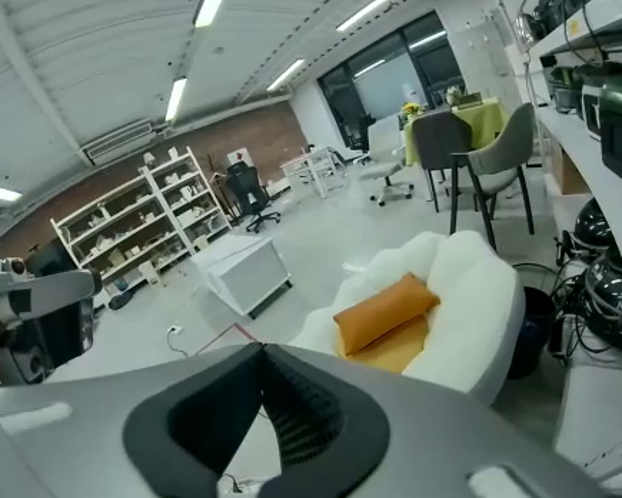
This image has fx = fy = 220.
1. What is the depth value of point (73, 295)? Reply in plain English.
The range from the camera to point (73, 295) is 102 mm.
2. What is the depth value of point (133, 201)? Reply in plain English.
The range from the camera to point (133, 201) is 3165 mm.
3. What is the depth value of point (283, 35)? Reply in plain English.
The range from the camera to point (283, 35) is 2641 mm.
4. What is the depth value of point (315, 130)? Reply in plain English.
The range from the camera to point (315, 130) is 5330 mm.
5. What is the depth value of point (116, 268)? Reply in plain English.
The range from the camera to point (116, 268) is 2885 mm.
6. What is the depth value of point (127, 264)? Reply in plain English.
The range from the camera to point (127, 264) is 3114 mm.
